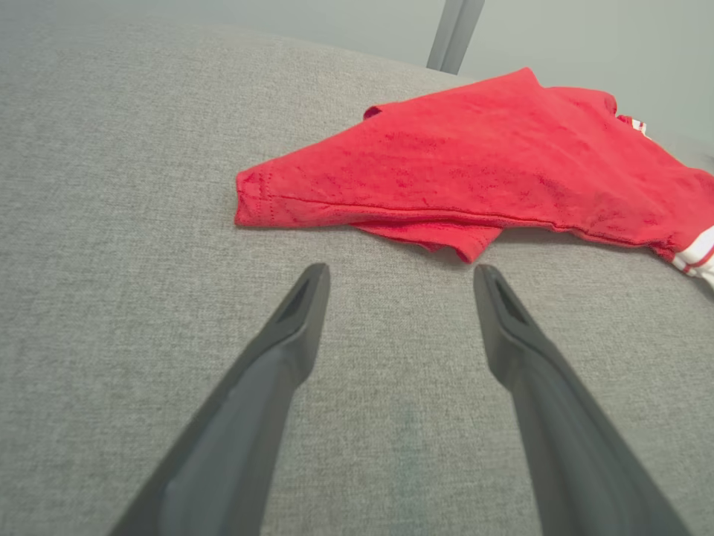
farther from viewpoint the spot at (248, 470) vs the spot at (0, 215) - The spot at (0, 215)
the spot at (299, 101) camera range - 264 mm
the spot at (53, 269) z-depth - 150 mm
viewer distance to the spot at (440, 116) - 203 mm
distance from camera to the spot at (210, 323) - 149 mm
